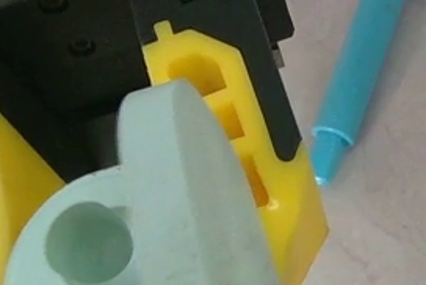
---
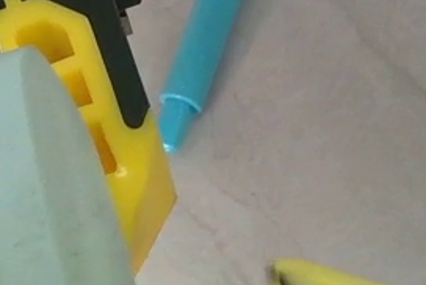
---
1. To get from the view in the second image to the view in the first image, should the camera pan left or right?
left
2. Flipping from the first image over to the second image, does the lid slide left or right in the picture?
left
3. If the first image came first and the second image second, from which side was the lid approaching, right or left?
right
